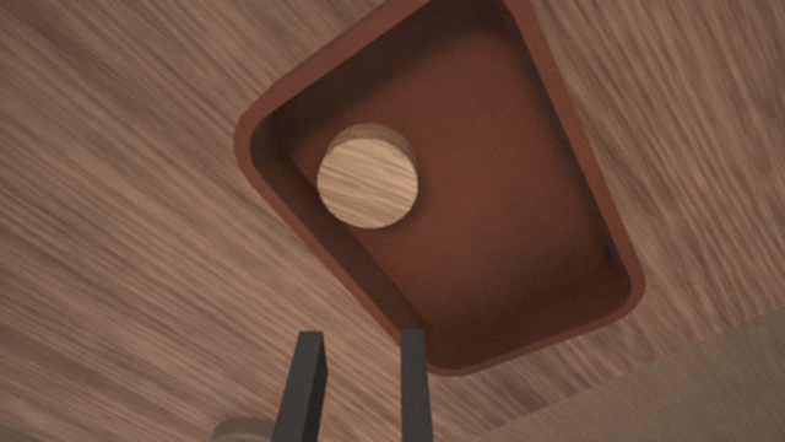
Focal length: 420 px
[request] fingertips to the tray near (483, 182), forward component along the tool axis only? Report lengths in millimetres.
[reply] Approx. 147 millimetres.
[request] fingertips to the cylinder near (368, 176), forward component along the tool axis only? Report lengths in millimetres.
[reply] Approx. 124 millimetres.
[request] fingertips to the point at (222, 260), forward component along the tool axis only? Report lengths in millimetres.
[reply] Approx. 161 millimetres.
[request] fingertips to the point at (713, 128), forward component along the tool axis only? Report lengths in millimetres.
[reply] Approx. 144 millimetres.
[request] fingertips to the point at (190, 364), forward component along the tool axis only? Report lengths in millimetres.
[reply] Approx. 169 millimetres.
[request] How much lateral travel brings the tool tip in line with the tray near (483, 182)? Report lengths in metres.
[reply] Right by 0.067 metres.
